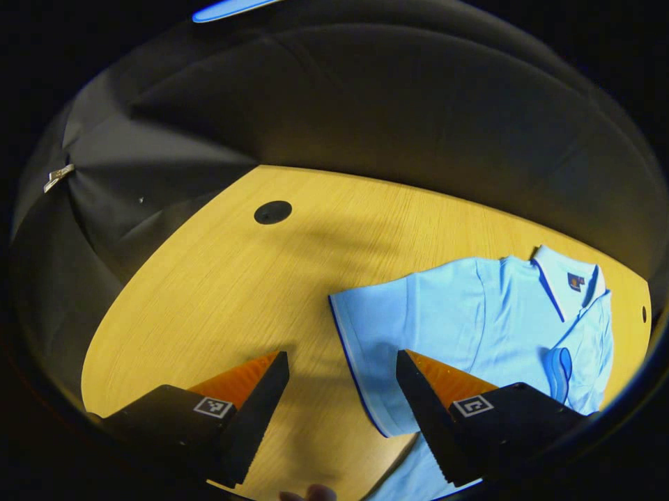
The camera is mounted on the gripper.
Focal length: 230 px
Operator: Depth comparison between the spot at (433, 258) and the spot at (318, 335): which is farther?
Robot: the spot at (433, 258)
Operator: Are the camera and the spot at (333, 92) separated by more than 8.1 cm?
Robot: yes
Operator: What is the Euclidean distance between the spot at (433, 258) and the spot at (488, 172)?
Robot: ~14.8 cm
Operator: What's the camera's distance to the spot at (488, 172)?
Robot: ~21.1 cm
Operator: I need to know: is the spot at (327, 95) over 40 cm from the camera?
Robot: no
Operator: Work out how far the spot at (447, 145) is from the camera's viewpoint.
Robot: ~20.6 cm
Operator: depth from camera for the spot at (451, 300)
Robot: ~18.2 cm
